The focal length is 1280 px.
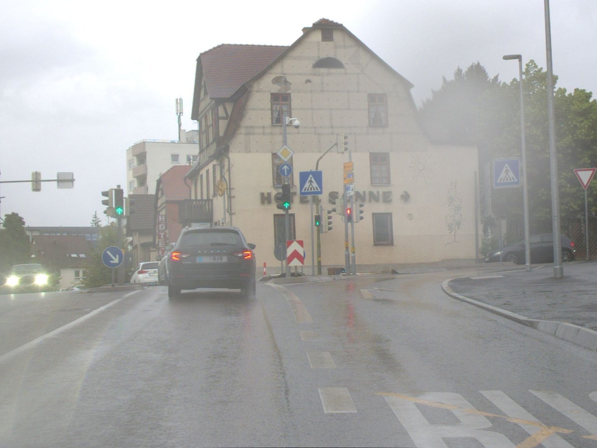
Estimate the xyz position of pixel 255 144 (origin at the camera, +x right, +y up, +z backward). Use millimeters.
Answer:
(-2155, 3919, -63478)

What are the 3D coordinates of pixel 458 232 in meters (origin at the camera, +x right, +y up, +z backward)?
(8.14, -0.45, -65.29)

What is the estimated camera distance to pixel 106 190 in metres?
35.0

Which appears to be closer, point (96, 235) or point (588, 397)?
point (588, 397)

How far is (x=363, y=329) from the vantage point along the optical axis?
3862 cm

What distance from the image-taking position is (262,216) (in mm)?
63226

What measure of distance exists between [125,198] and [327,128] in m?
26.1

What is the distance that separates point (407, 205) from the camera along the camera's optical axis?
213 ft

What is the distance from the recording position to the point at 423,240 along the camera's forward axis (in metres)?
64.9

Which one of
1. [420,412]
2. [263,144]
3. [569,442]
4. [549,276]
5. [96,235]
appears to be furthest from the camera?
[263,144]

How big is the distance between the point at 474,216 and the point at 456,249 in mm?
1949

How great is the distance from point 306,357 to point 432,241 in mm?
25802

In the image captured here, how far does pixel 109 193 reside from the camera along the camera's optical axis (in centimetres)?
3508

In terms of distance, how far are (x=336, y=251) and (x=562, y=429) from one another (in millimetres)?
54792

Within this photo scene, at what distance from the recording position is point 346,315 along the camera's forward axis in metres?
38.9

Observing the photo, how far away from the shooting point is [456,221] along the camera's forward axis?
65324 mm

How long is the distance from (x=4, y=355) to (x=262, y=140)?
49322 mm

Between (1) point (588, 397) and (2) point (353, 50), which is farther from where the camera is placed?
(2) point (353, 50)

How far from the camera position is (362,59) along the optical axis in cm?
6489

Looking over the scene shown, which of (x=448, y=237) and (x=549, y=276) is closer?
(x=549, y=276)

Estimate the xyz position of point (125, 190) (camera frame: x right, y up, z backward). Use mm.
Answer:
(-5295, 1023, -39292)

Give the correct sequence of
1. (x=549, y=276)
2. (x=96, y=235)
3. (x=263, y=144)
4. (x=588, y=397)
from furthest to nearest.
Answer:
(x=263, y=144) → (x=96, y=235) → (x=549, y=276) → (x=588, y=397)

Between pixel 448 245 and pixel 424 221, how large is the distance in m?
1.76
